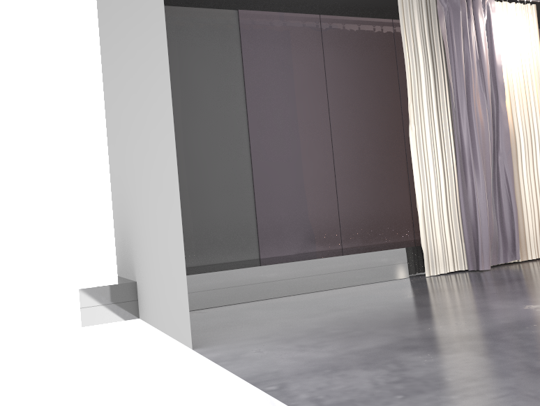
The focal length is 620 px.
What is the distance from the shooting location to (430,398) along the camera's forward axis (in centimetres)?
224

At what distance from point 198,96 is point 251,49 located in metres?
0.81

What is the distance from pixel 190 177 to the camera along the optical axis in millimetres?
6395

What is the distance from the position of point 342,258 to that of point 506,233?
1824mm

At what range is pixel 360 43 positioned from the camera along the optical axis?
23.8 feet

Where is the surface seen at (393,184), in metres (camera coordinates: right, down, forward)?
(1.48, -0.22, 7.30)

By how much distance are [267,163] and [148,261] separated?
2.44 m

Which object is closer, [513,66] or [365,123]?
[513,66]

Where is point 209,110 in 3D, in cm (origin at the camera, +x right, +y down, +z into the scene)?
(-63, -98, 652)

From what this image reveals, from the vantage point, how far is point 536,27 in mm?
6781

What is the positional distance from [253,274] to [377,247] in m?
1.76

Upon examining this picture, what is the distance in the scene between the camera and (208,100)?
6516 mm

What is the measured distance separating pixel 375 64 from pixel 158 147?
4.03 metres

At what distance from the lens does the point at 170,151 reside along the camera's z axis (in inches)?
148

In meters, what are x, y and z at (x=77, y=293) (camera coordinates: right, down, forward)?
(-1.53, 0.72, 5.04)

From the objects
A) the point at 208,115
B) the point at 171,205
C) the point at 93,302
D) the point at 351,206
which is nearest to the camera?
the point at 171,205

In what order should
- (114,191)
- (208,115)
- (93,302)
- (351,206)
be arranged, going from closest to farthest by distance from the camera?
(93,302), (114,191), (208,115), (351,206)

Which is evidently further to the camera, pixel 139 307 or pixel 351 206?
pixel 351 206

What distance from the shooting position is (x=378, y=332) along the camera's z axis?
3522 mm

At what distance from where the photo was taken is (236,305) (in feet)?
17.4

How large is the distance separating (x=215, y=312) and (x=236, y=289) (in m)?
0.42

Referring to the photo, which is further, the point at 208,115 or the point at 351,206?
the point at 351,206

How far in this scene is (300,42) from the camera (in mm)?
6944
